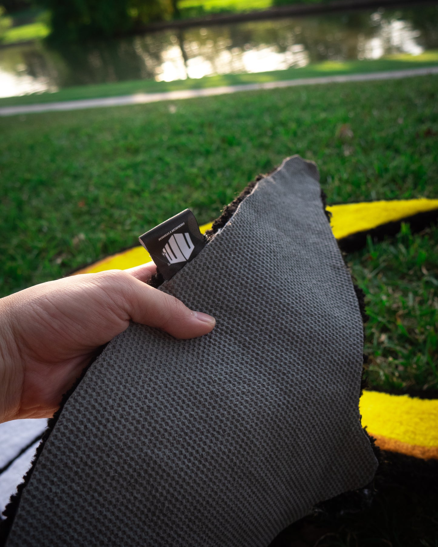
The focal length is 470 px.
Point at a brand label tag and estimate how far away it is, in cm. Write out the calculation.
Location: (173, 243)
Endpoints: (156, 264), (195, 217)
Size in pixels = √((195 − 156)² + (264 − 217)²) = 61 px
True size ≈ 4.2 cm
Distance from the camera = focal length × true size / size in pixels = 470 × 4.2 / 61 = 32.4 cm
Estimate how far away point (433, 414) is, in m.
0.414
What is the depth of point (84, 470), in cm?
26.3
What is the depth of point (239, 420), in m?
0.291
